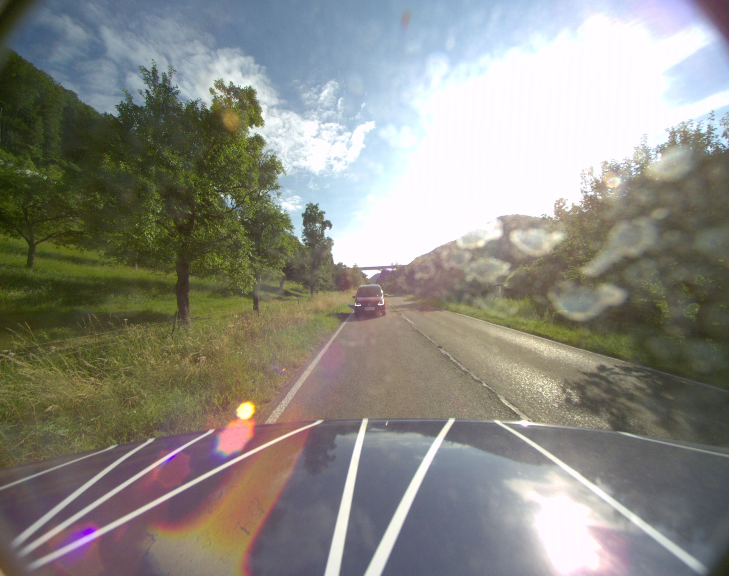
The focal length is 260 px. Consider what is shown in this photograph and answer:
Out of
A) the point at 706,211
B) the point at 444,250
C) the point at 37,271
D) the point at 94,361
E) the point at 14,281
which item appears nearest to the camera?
the point at 94,361

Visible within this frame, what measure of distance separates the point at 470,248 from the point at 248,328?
81.2ft

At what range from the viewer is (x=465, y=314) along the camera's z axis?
13467mm

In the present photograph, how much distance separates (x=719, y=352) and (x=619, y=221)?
9.00 meters

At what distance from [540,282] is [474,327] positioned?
14.2 meters

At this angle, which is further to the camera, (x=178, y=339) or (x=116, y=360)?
(x=178, y=339)

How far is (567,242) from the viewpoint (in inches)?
328

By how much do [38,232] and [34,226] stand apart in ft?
6.82

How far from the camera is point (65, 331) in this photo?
24.4ft

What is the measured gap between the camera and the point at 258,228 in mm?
12630

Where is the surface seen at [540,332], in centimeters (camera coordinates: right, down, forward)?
(547, 130, 800)

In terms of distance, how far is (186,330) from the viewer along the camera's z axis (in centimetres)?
679

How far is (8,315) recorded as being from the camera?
7623 millimetres

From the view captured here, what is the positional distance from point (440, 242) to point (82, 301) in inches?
1144

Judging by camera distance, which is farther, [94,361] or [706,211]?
[706,211]

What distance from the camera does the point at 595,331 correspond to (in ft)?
42.1

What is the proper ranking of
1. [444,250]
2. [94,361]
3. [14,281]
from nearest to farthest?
[94,361] → [14,281] → [444,250]

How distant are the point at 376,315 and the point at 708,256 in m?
12.0

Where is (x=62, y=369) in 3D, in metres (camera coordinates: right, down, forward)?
(-5.36, 1.39, 4.52)

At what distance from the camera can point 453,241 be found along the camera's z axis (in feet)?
88.4

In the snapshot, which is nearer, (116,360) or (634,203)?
(116,360)

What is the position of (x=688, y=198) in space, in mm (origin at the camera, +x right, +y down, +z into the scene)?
(7445, -2126, 5899)

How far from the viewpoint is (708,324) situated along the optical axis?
6.95 meters
